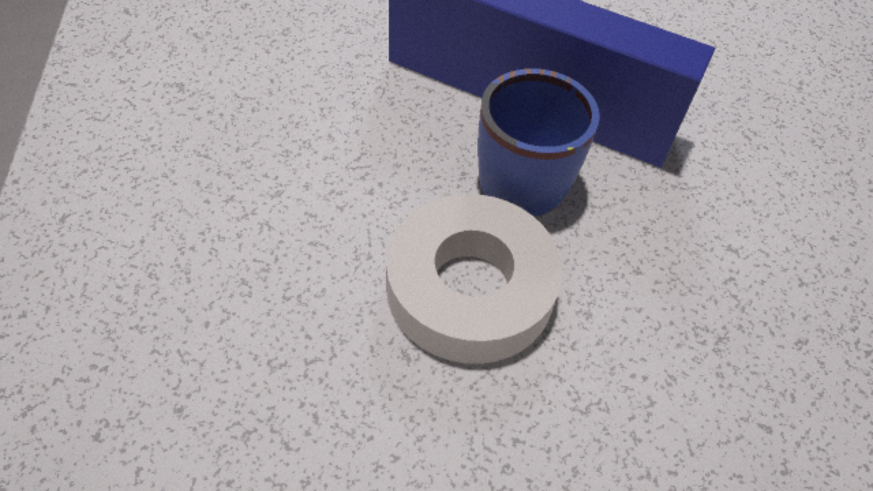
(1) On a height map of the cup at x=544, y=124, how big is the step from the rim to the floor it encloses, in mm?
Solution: 43
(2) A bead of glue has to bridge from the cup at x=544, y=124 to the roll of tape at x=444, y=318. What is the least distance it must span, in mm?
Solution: 6
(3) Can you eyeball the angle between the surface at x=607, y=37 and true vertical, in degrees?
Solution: 89
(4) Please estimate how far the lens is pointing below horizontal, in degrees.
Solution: 54
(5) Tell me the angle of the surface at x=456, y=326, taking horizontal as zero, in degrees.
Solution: 0
